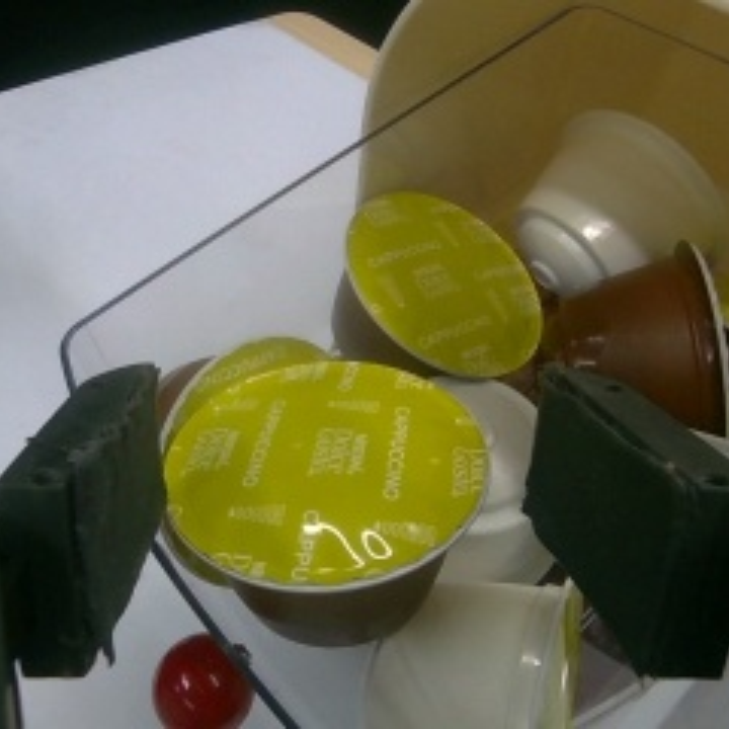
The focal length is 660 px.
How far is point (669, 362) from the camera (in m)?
0.127
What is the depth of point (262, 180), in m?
0.409
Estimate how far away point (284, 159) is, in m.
0.424
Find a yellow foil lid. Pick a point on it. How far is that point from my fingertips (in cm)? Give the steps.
Where the fingertips would meet: at (339, 402), depth ≈ 11.2 cm
Yellow foil lid: at (326, 463), depth ≈ 10.5 cm
Ahead = object depth − fingertip depth = 10.5 − 11.2 = -0.7 cm
Right of the fingertips ≈ -0.3 cm
Down from the fingertips ≈ 0.9 cm
Straight-line distance = √(ahead² + right² + down²) = √((-0.7)² + (-0.3)² + 0.9²) = 1.2 cm
